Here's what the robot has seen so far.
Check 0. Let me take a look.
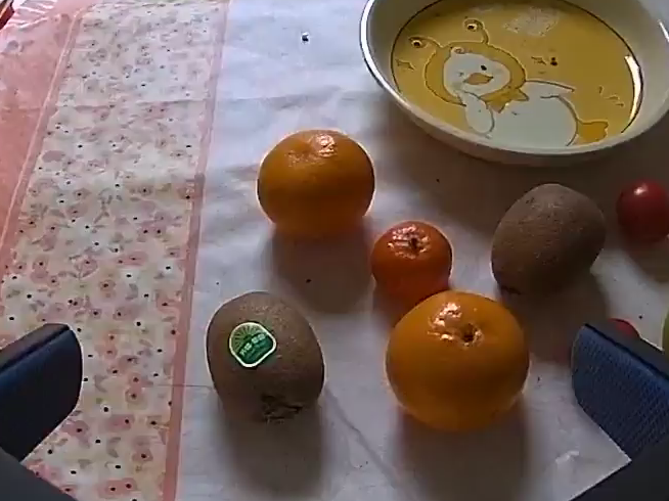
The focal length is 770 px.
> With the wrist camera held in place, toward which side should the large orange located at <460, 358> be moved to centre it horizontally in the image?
Left
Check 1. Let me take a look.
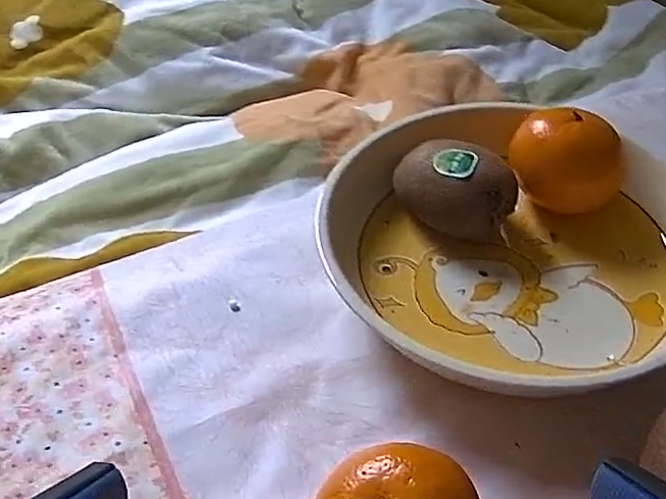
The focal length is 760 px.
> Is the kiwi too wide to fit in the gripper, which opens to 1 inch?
Yes
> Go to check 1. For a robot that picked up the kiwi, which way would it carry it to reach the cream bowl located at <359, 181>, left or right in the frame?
Left
